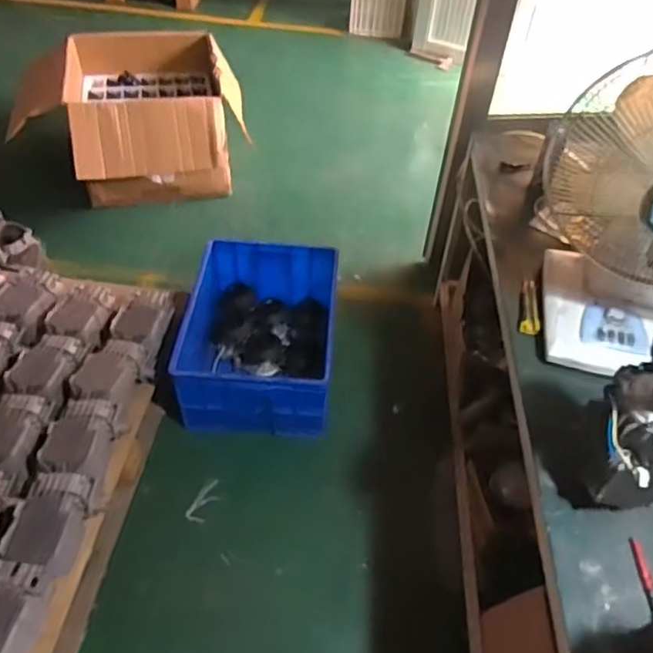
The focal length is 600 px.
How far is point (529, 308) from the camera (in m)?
1.200
